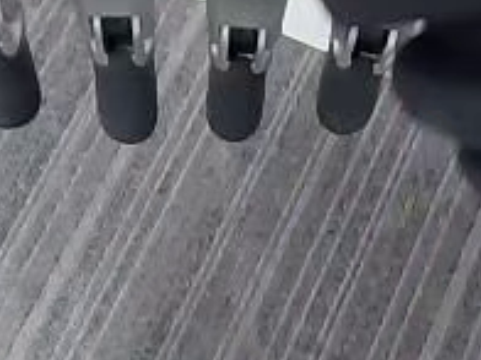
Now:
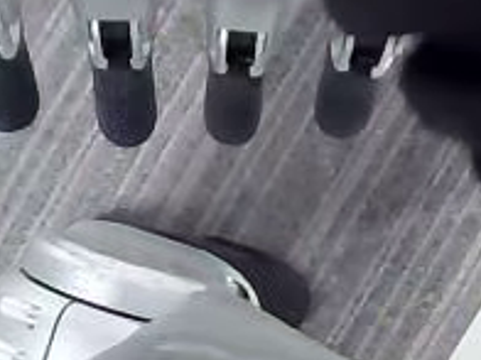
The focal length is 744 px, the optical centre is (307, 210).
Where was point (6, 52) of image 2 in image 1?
on the gripper
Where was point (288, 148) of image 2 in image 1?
out of view
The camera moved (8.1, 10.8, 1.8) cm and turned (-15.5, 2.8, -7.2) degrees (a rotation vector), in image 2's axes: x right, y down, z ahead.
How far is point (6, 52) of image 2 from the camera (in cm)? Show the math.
Same point in image 1: it moves with the camera, so can't triangulate
Estimated depth ≈ 15.5 cm
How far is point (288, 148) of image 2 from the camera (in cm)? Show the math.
Same point in image 1: out of view, so can't triangulate
Estimated depth ≈ 60.1 cm
